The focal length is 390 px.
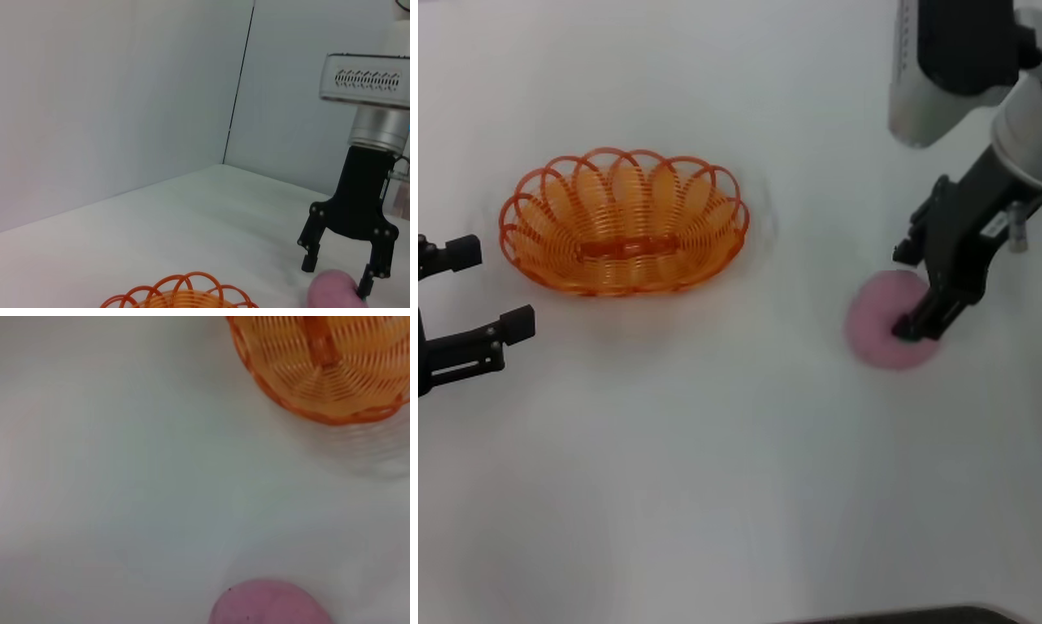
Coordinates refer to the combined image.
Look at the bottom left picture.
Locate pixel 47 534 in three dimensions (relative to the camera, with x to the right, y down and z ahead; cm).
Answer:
(-9.9, 3.9, 23.9)

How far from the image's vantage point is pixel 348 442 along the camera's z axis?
0.24 m

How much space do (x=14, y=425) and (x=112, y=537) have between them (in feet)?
0.34

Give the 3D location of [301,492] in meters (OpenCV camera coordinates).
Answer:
(0.056, 0.013, 0.235)

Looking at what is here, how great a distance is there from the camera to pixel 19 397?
0.27m

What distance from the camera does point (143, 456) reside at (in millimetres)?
249

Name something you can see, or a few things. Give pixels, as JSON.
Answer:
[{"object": "basket", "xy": [324, 364]}, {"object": "peach", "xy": [272, 605]}]

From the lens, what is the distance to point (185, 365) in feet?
0.88

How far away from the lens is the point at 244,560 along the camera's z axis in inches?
8.85

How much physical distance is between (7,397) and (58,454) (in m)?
0.06

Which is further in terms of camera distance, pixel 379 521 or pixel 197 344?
pixel 197 344

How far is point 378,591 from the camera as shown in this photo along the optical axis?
21.5cm

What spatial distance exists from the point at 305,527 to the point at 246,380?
4.07 inches

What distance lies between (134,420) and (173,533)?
8.0 cm

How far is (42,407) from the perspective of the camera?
26.5 centimetres

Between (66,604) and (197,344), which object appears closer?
(66,604)

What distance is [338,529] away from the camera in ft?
0.74
